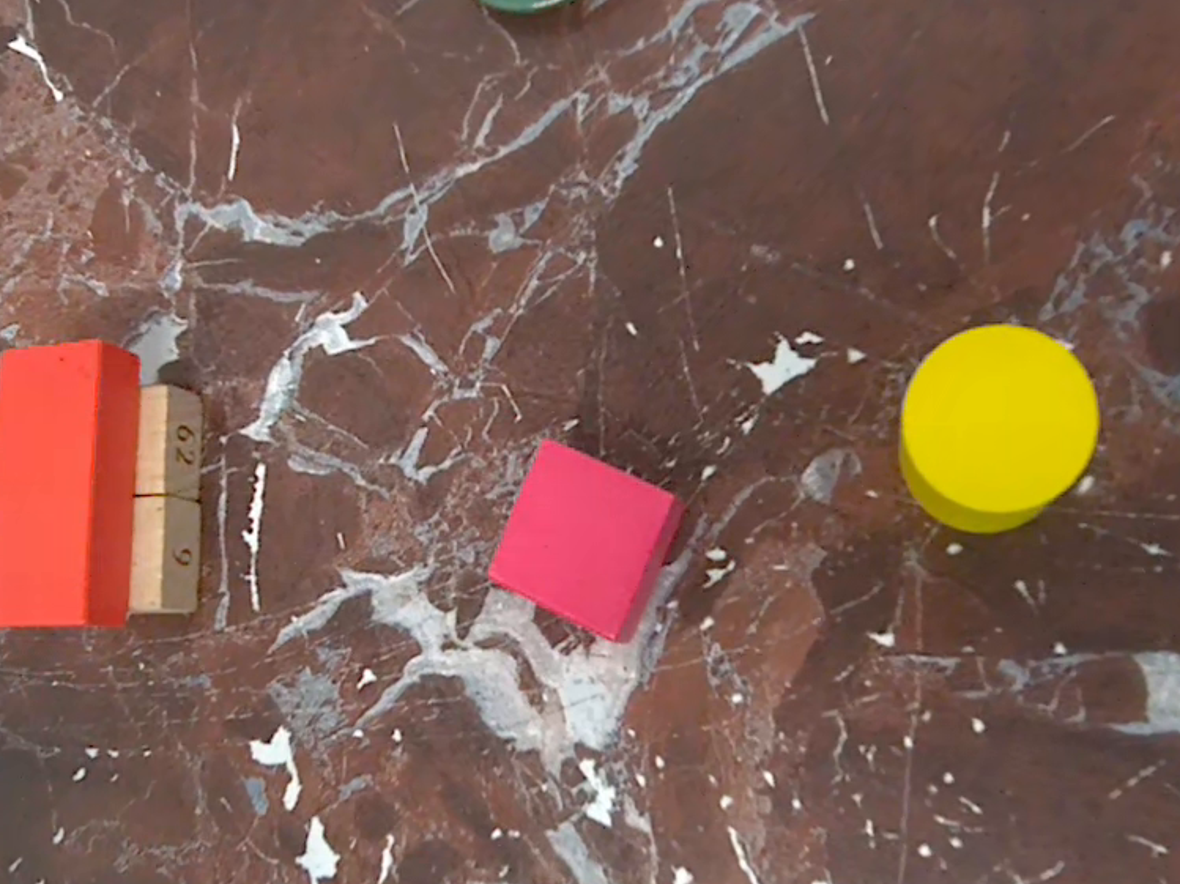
If a line-scan sensor read this frame column by column starting from the left edge, which would it capture first, the yellow cylinder at 1004,416 or the red block at 594,522?
Answer:
The red block.
Suppose a robot must pull the yellow cylinder at 1004,416, not push it, so it ends up further off-centre in the image. Which side of the yellow cylinder at 1004,416 should the gripper hold, right or left?
Answer:
Right.
